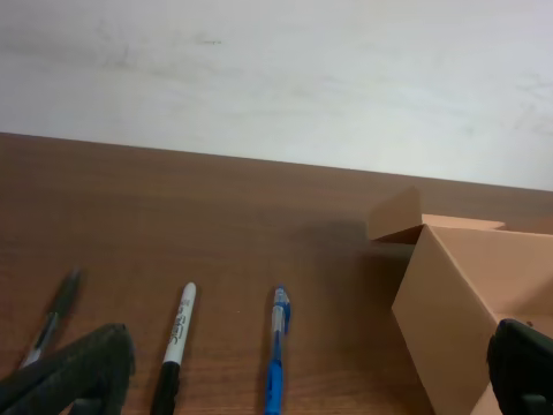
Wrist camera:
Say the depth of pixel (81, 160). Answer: Approximately 0.542 m.
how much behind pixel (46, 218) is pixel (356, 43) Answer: By about 0.126 m.
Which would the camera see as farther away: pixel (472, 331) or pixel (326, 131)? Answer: Looks like pixel (326, 131).
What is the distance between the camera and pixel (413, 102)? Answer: About 0.595 m from the camera.
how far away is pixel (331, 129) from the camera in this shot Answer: About 0.613 m from the camera.
